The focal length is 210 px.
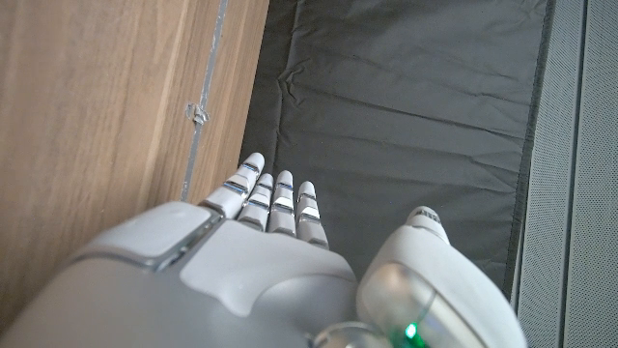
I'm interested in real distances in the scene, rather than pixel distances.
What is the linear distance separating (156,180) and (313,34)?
0.525 metres

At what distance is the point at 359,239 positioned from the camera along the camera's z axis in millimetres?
568

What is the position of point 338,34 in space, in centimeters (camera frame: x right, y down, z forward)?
(6.8, -36.1, 57.0)

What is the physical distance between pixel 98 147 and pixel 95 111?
0.020 metres

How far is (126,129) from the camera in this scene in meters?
0.150

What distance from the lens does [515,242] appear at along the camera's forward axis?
2.138 feet

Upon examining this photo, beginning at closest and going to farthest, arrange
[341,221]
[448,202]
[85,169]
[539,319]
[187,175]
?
[85,169], [187,175], [341,221], [448,202], [539,319]

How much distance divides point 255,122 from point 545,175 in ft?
2.939

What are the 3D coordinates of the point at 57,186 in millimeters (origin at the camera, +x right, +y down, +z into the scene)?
(-132, 2, 111)

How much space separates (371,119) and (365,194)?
188mm

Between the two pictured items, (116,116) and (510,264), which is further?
(510,264)

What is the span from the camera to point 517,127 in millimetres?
656

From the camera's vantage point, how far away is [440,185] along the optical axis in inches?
24.01

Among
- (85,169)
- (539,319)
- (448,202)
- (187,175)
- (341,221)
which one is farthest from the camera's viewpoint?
(539,319)

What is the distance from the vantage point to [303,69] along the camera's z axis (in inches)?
21.71

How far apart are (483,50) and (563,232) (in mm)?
595

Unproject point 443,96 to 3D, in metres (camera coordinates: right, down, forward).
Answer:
(0.377, -0.227, 0.617)

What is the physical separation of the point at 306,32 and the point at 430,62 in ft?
1.178

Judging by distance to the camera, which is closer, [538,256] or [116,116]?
[116,116]

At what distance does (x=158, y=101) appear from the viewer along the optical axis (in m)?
0.181

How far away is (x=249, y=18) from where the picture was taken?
401mm

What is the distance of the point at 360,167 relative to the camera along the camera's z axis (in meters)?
0.570

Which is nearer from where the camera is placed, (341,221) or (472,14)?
(341,221)
